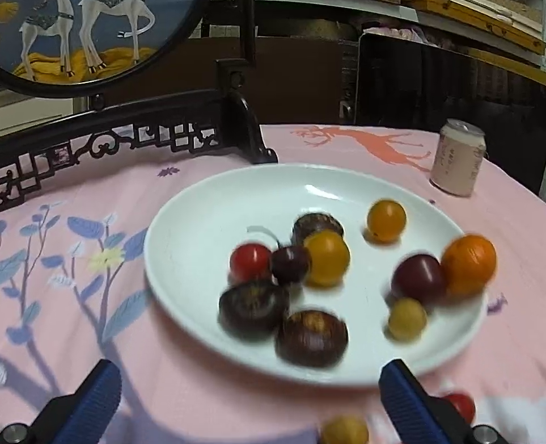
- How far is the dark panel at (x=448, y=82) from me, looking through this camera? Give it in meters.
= 1.048
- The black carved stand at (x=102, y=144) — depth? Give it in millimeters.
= 376
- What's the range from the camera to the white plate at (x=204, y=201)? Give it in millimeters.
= 306
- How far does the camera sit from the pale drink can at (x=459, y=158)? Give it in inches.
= 15.6
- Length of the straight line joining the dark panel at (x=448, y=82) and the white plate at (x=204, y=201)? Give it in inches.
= 43.9
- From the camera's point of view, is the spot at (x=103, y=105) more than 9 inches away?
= yes
